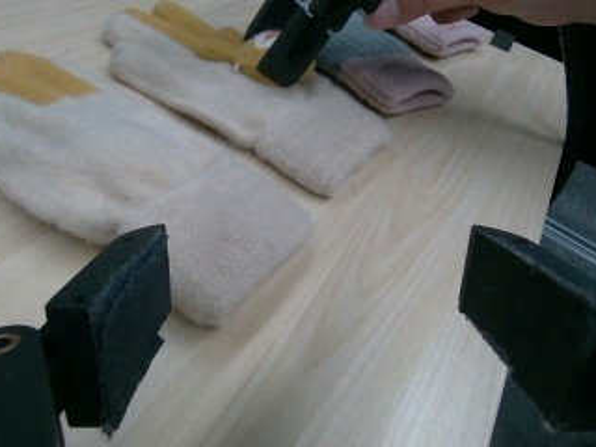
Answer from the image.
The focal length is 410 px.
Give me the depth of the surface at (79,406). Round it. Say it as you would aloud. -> Seven centimetres
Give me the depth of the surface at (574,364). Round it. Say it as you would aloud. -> Seven centimetres
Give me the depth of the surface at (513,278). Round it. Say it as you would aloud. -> Eight centimetres
